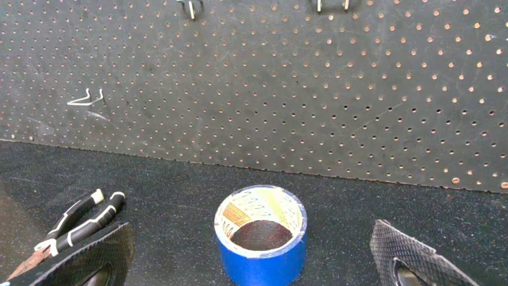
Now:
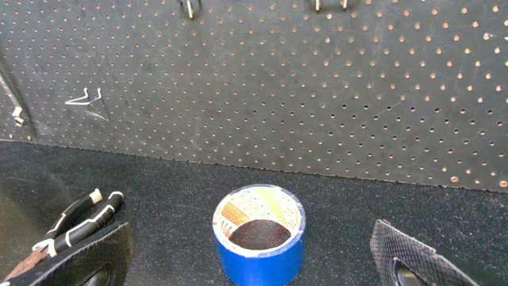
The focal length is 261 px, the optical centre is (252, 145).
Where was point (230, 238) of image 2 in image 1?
[232, 239]
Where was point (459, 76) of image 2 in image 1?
[461, 77]
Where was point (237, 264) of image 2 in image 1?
[239, 264]
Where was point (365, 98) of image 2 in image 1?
[366, 99]
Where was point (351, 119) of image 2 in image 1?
[352, 120]
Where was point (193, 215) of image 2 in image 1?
[194, 216]
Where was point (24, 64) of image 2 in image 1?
[26, 65]
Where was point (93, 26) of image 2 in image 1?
[95, 27]
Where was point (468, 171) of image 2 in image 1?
[470, 173]
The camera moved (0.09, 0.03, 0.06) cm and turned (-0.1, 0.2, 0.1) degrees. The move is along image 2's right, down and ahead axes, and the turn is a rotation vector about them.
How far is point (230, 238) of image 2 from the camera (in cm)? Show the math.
Same point in image 1: (232, 239)
Lens distortion: small
Without the rotation = (232, 239) rotated by (0.1, -0.2, -0.1) degrees = (231, 239)
Disparity in x = 231 - 230 = 1 px, too small to triangulate
Depth by eye: about 28.8 cm
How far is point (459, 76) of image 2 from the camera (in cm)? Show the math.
Same point in image 1: (461, 77)
Lens distortion: small
Without the rotation = (461, 77) rotated by (0.1, -0.2, -0.1) degrees = (459, 76)
Disparity in x = 459 - 459 = 0 px, too small to triangulate
Depth by eye: about 28.2 cm
